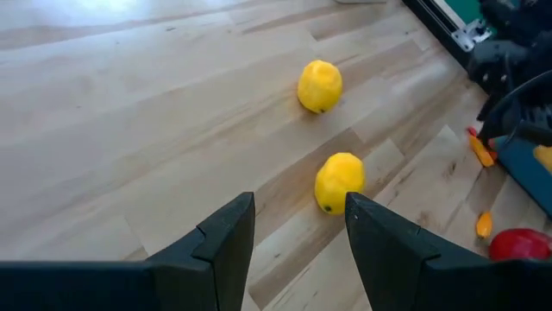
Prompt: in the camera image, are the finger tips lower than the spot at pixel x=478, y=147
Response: Yes.

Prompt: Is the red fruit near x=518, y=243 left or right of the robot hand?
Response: To line up with the red fruit near x=518, y=243, the gripper must shift right.

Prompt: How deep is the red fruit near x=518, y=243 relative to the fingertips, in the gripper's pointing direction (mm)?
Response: The axial distance from the jaws to the red fruit near x=518, y=243 is 180 millimeters.

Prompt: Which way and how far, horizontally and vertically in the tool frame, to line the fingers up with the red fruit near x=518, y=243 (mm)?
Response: The sideways and vertical offset from the gripper's axis to the red fruit near x=518, y=243 is 277 millimeters right and 153 millimeters down.

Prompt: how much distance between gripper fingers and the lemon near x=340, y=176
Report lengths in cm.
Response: The Euclidean distance from the gripper fingertips to the lemon near x=340, y=176 is 16.6 centimeters.

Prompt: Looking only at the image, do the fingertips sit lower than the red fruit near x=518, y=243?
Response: No.

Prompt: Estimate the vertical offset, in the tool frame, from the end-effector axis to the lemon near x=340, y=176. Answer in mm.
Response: For the arm to point straight at the lemon near x=340, y=176, its up/down shift in the end effector's frame is 53 millimeters down.

